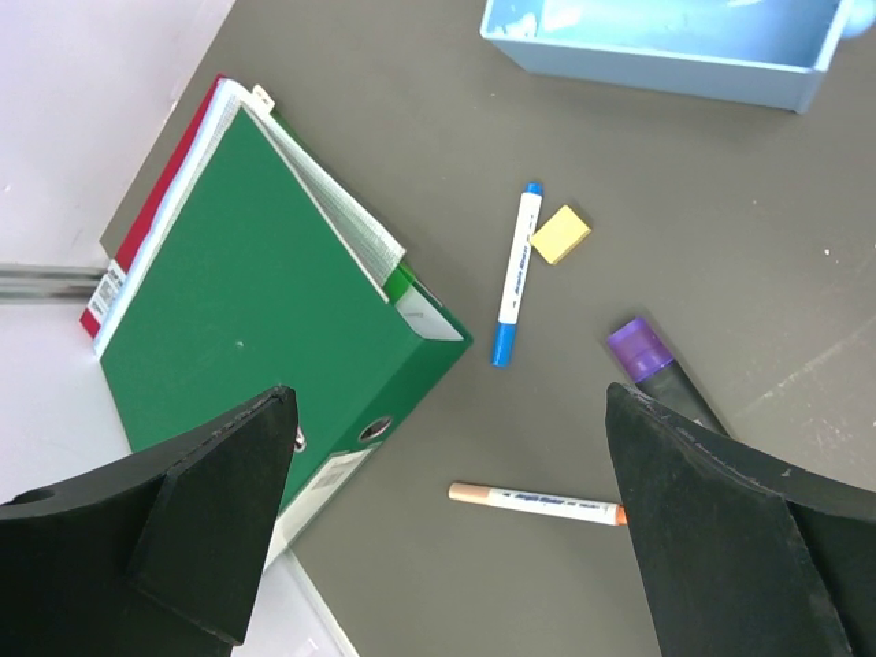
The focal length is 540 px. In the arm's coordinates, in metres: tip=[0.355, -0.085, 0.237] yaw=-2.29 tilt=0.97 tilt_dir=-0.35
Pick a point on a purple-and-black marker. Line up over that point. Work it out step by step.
Purple-and-black marker: pixel (646, 359)
Where the gripper would land: (612, 361)
Gap right in the image ≈ 0.024 m
Gap up in the image ≈ 0.002 m
Image right, in the arm's axes = (cos(yaw), sin(yaw)) = (cos(-2.29), sin(-2.29)) = (-0.659, -0.752)
Image up, in the arm's axes = (-sin(yaw), cos(yaw)) = (0.752, -0.659)
Move = gap right × image right + gap up × image up = 0.024 × (-0.659, -0.752) + 0.002 × (0.752, -0.659) = (-0.014, -0.019) m
Target = tip + move = (0.355, -0.085) + (-0.014, -0.019) = (0.341, -0.104) m
Length of the move = √((-0.014)² + (-0.019)²) = 0.024 m
Lined up before moving (within 0.02 m)? 0.024 ≥ 0.02, so no
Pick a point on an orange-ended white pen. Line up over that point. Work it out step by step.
Orange-ended white pen: pixel (534, 503)
Where the gripper would land: (612, 361)
Gap right in the image ≈ -0.050 m
Gap up in the image ≈ -0.096 m
Image right, in the arm's axes = (cos(yaw), sin(yaw)) = (cos(-2.29), sin(-2.29)) = (-0.659, -0.752)
Image up, in the arm's axes = (-sin(yaw), cos(yaw)) = (0.752, -0.659)
Move = gap right × image right + gap up × image up = -0.050 × (-0.659, -0.752) + (-0.096) × (0.752, -0.659) = (-0.039, 0.101) m
Target = tip + move = (0.355, -0.085) + (-0.039, 0.101) = (0.316, 0.016) m
Length of the move = √((-0.039)² + 0.101²) = 0.108 m
Lined up before moving (within 0.02 m)? 0.108 ≥ 0.02, so no
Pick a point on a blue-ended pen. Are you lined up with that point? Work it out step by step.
Blue-ended pen: pixel (530, 201)
Where the gripper would land: (612, 361)
Gap right in the image ≈ -0.048 m
Gap up in the image ≈ 0.104 m
Image right, in the arm's axes = (cos(yaw), sin(yaw)) = (cos(-2.29), sin(-2.29)) = (-0.659, -0.752)
Image up, in the arm's axes = (-sin(yaw), cos(yaw)) = (0.752, -0.659)
Move = gap right × image right + gap up × image up = -0.048 × (-0.659, -0.752) + 0.104 × (0.752, -0.659) = (0.110, -0.032) m
Target = tip + move = (0.355, -0.085) + (0.110, -0.032) = (0.465, -0.117) m
Length of the move = √(0.110² + (-0.032)²) = 0.115 m
Lined up (within 0.02 m)? 0.115 ≥ 0.02, so no
